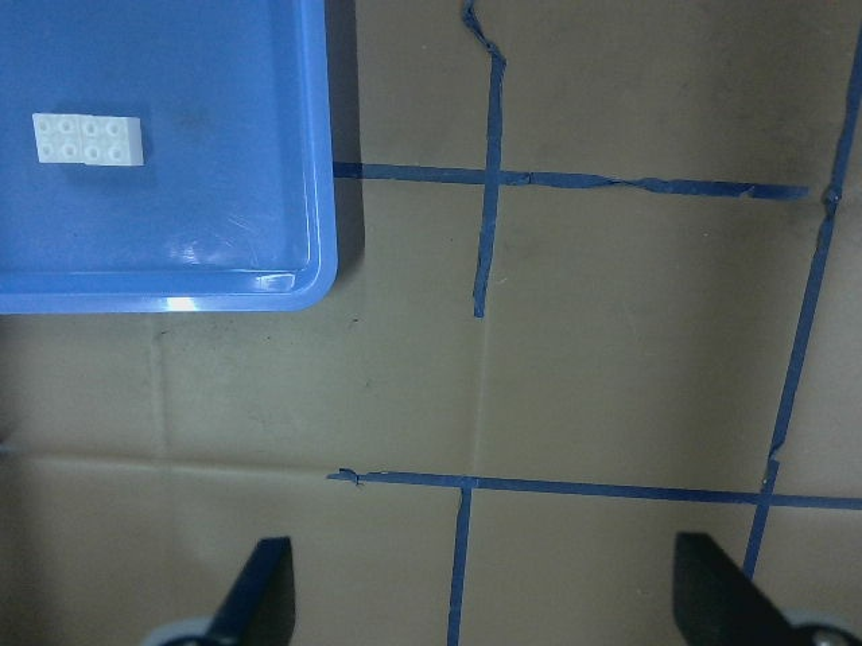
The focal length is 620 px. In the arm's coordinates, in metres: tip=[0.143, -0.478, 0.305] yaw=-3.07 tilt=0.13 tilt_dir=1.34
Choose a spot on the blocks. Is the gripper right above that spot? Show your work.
Blocks: at (88, 139)
Where the gripper would land: (466, 312)
Error right in the image ~ -0.251 m
Error up in the image ~ 0.128 m
Image right, in the arm's axes = (cos(yaw), sin(yaw)) = (cos(-3.07), sin(-3.07)) = (-0.997, -0.072)
Image up, in the arm's axes = (-sin(yaw), cos(yaw)) = (0.072, -0.997)
Move = error right * image right + error up * image up = -0.251 * (-0.997, -0.072) + 0.128 * (0.072, -0.997) = (0.259, -0.110) m
Target = tip + move = (0.143, -0.478) + (0.259, -0.110) = (0.402, -0.588) m
Distance to move = sqrt(0.259**2 + (-0.110)**2) = 0.281 m
Lined up (within 0.02 m)? 0.281 >= 0.02, so no
